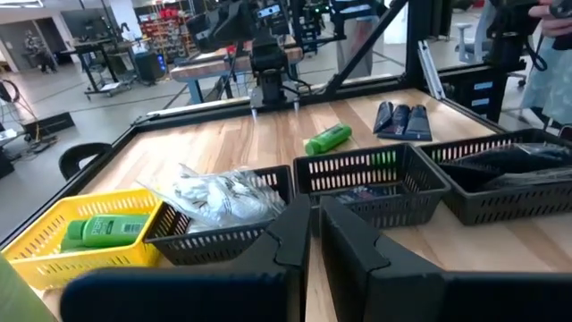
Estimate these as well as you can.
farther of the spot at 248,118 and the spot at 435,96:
the spot at 248,118
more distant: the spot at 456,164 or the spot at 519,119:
the spot at 519,119
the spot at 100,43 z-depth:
150.8 in
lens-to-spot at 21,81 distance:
174.6 in
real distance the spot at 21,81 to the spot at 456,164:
239.9 in
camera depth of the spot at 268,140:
23.1 in
